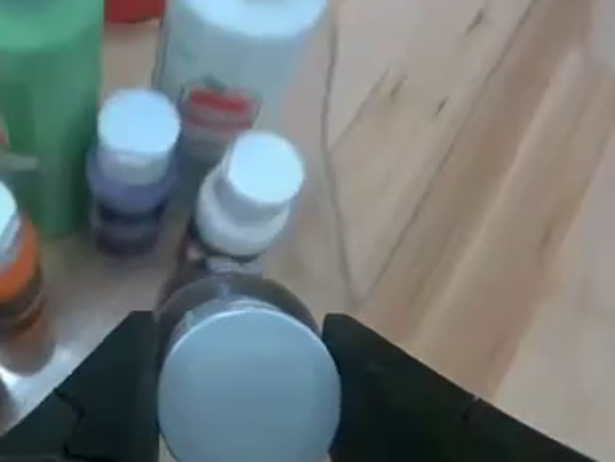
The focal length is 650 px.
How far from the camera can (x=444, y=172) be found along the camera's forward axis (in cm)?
36.8

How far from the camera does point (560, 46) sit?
434 mm

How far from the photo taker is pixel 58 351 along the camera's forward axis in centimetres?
26.8

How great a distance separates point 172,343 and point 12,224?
0.118m

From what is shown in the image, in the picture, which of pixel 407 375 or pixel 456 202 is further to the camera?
pixel 456 202

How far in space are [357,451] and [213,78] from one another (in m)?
0.146

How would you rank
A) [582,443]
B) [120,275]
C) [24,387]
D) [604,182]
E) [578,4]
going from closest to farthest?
[24,387] → [120,275] → [582,443] → [604,182] → [578,4]

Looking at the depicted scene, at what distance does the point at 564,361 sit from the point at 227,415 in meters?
0.294

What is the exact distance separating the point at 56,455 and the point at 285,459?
40 millimetres

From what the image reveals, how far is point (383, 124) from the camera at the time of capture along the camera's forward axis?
369 mm

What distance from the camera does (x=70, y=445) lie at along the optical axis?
0.059 meters

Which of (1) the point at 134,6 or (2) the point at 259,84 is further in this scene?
(1) the point at 134,6

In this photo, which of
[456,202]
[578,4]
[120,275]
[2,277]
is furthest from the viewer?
[578,4]

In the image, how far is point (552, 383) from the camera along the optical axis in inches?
13.30

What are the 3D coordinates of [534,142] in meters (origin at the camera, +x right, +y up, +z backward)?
(0.128, 0.051, -0.396)

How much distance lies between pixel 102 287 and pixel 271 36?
150 millimetres

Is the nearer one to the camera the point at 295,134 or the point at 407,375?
the point at 407,375

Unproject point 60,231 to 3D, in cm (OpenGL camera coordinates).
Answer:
(-11.2, 0.0, -27.9)

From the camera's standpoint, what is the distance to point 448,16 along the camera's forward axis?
0.416 metres

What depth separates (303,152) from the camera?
34.6 cm

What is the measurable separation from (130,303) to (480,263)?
0.182 m

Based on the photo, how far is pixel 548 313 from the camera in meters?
0.353

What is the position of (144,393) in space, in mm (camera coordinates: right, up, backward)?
(-20, -19, -75)
